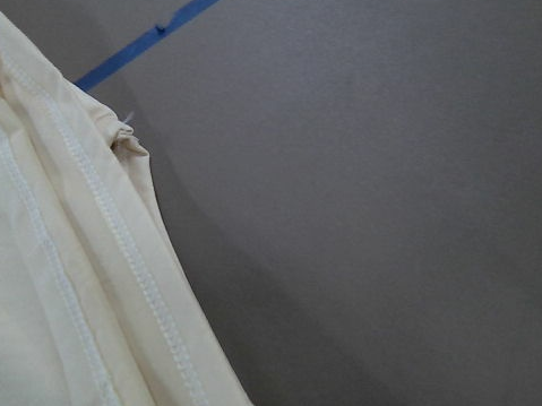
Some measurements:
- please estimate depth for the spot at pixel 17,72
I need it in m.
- 0.243 meters
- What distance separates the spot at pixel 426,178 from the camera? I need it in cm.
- 21.3 centimeters
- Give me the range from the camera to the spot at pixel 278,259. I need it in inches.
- 8.5 inches
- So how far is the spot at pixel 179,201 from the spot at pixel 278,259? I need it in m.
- 0.055 meters
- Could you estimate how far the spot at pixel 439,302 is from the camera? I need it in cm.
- 19.7 centimeters
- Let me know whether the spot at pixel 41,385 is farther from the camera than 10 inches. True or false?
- false
